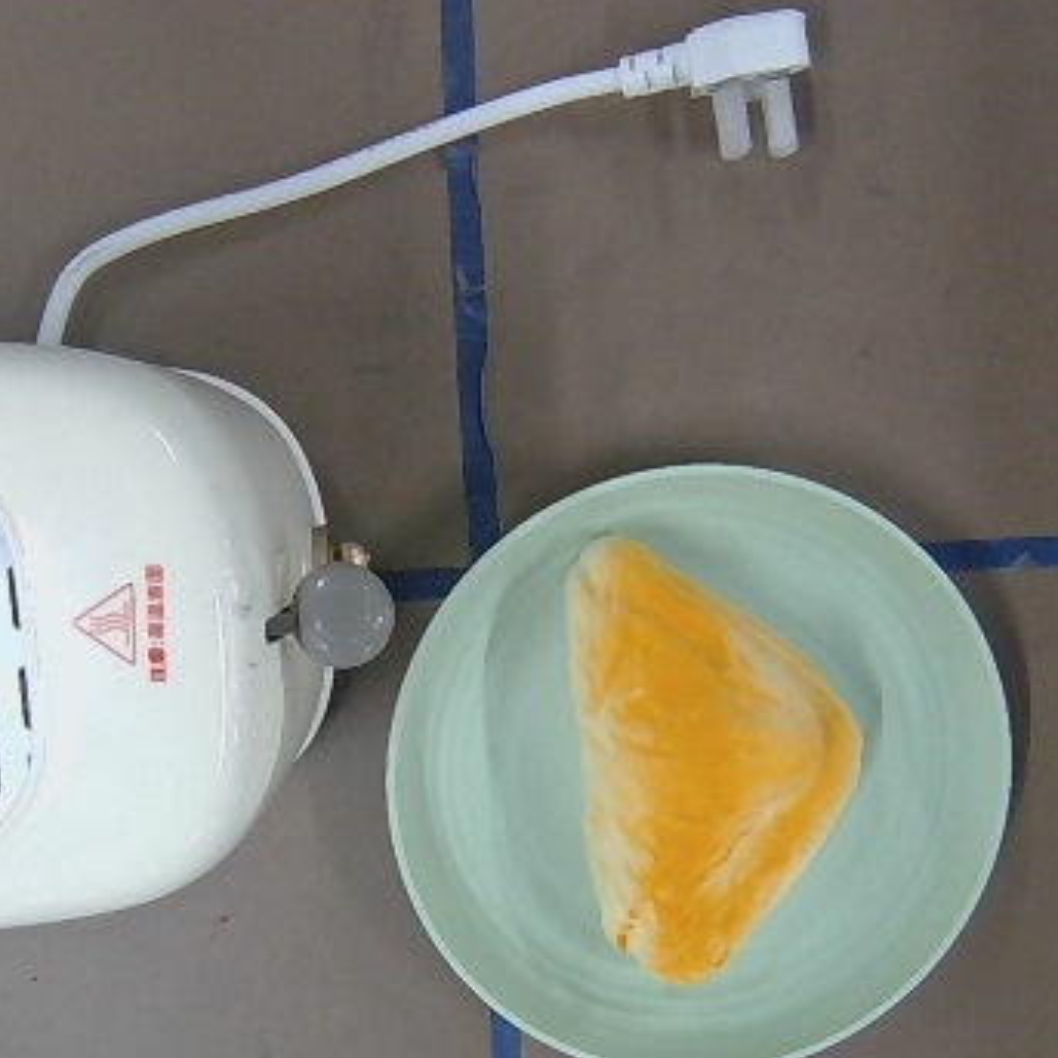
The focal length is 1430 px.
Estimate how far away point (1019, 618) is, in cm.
47.5
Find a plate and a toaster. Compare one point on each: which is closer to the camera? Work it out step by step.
Plate: pixel (485, 785), depth ≈ 47.3 cm
Toaster: pixel (38, 738), depth ≈ 31.1 cm
Comparison: 31.1 < 47.3
Closer: toaster
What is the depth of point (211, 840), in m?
0.321
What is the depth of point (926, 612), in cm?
45.5
